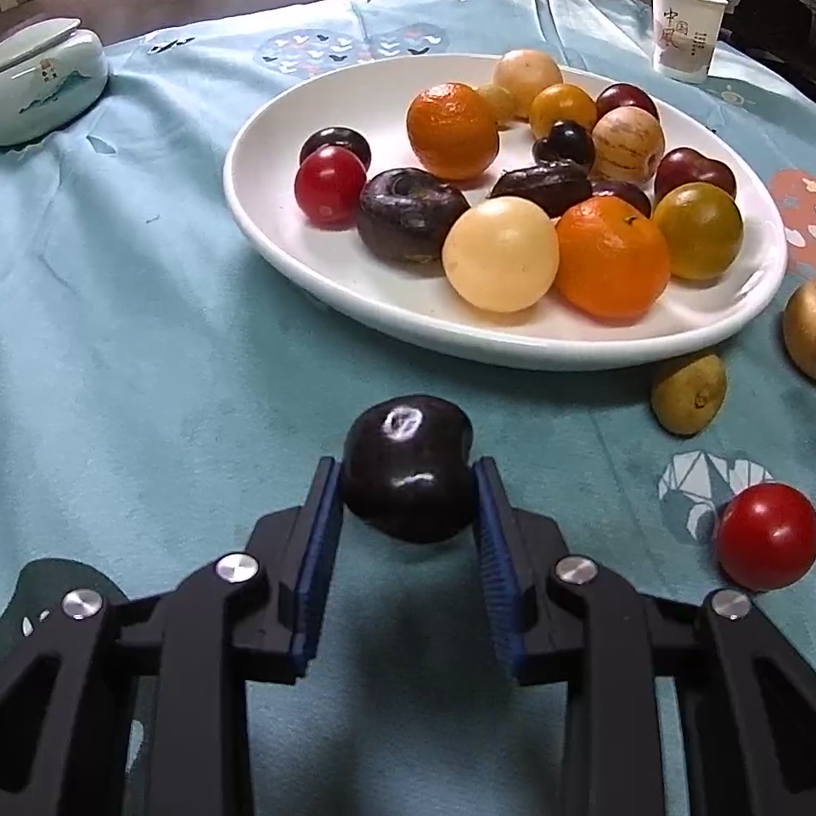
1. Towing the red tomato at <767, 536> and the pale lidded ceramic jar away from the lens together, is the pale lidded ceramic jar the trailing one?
no
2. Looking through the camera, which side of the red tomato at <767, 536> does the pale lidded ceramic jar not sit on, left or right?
right
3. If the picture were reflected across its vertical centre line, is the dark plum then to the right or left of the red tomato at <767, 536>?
right
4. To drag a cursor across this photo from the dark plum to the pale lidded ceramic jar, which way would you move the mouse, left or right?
left
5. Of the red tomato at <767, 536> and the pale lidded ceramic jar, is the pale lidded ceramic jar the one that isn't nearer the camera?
yes
